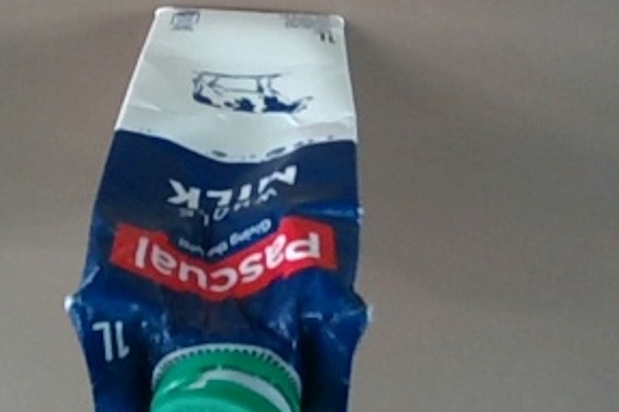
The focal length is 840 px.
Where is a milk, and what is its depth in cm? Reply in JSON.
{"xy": [222, 303], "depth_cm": 17.5}
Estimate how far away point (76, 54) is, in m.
0.33
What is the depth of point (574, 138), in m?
0.35
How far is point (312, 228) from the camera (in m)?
0.19
